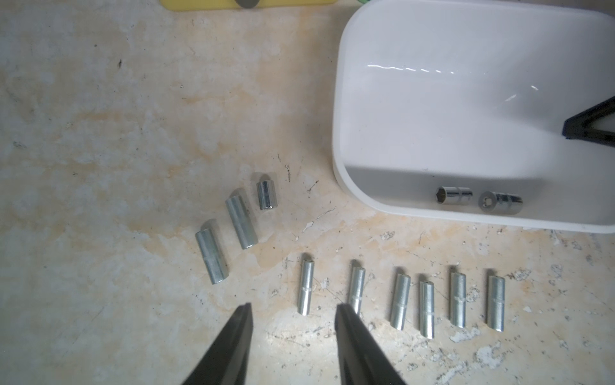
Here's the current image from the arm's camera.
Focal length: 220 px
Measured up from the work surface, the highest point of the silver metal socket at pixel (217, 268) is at 1.5 centimeters.
